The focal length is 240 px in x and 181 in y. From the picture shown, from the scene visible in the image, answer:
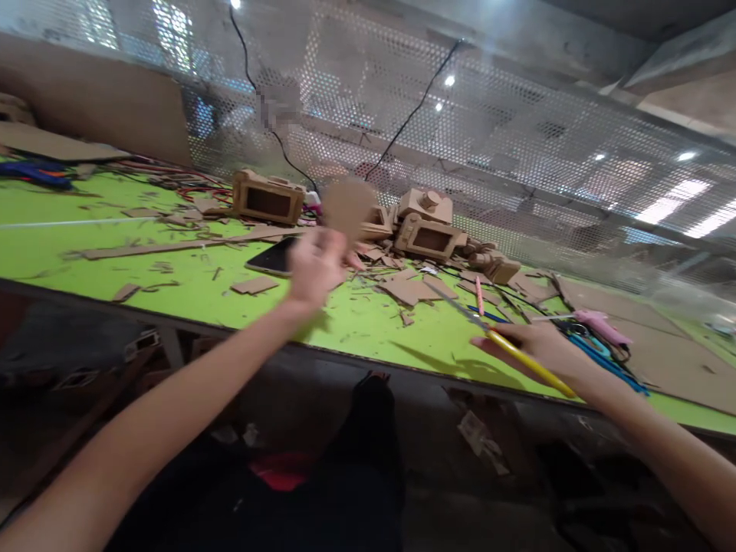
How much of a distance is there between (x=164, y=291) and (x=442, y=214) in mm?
616

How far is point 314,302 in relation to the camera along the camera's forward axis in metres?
0.237

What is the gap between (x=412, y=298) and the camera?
0.419 m

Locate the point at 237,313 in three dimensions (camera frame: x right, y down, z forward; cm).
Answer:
(-15.8, 6.1, 30.2)

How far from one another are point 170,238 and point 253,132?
110.7cm

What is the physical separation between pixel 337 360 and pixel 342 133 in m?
0.711

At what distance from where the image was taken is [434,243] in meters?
0.604

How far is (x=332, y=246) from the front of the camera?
0.853ft

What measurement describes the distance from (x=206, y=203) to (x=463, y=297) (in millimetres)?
642

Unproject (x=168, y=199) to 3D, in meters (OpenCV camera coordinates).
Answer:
(-0.439, -0.224, 0.560)

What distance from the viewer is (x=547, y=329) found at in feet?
0.791

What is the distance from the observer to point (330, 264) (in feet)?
0.804

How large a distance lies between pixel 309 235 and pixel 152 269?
0.810ft

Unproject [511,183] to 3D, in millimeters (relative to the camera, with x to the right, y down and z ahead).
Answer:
(402, -342, 677)

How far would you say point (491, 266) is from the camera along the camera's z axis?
0.624 metres

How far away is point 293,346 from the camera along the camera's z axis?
292mm

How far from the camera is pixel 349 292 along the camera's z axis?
1.325 ft

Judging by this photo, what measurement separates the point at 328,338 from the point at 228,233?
360mm
